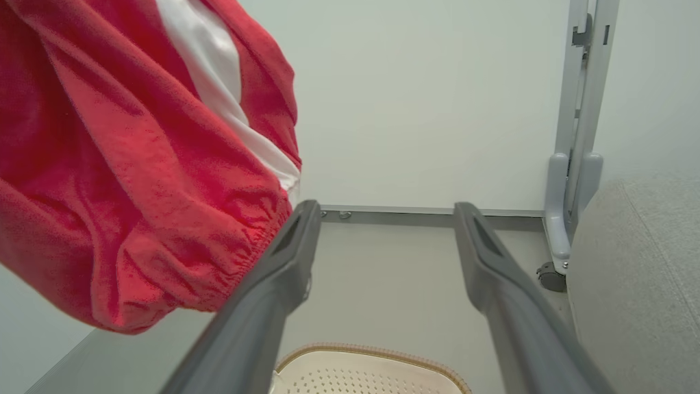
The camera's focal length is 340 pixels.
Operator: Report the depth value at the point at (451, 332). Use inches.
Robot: 26.3 inches
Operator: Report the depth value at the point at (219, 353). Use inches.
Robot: 2.5 inches
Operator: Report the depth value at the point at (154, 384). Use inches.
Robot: 27.8 inches
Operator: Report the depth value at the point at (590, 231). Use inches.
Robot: 18.3 inches
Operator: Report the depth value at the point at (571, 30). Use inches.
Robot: 23.6 inches
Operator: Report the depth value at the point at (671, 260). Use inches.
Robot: 12.3 inches
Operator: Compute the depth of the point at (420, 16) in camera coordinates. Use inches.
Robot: 26.6 inches
